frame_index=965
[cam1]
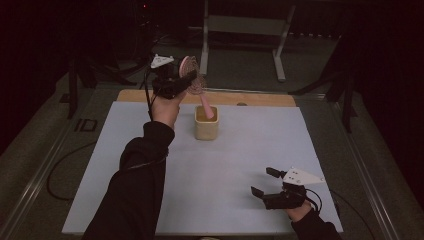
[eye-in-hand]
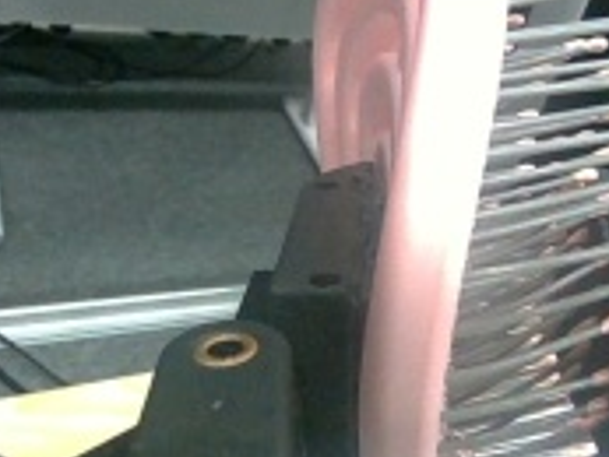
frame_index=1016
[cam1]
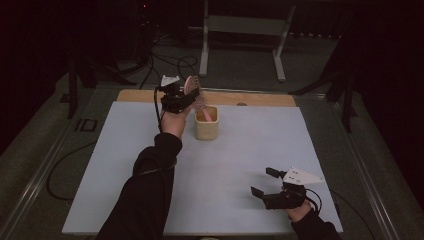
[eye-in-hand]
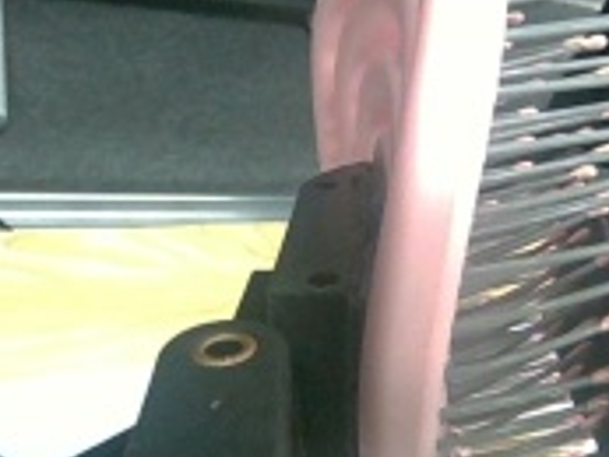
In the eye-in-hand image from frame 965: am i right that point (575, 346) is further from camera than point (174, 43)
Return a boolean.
false
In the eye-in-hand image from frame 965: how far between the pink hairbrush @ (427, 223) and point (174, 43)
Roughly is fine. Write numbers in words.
two hundred sixteen centimetres
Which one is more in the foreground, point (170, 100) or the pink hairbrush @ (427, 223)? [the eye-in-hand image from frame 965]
the pink hairbrush @ (427, 223)
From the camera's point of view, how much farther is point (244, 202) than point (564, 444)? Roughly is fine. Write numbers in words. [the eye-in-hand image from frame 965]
one hundred fifty-five centimetres
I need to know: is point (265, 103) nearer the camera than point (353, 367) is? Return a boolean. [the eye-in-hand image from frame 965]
false
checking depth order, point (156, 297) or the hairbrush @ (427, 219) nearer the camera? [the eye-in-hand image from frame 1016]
the hairbrush @ (427, 219)
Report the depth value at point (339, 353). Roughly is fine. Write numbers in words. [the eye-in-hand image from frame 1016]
eight centimetres
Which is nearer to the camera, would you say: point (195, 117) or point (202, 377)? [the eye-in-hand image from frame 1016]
point (202, 377)
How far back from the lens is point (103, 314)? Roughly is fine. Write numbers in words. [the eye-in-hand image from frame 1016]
thirty-five centimetres
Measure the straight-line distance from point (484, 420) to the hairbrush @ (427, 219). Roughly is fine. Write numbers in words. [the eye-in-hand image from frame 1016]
three centimetres
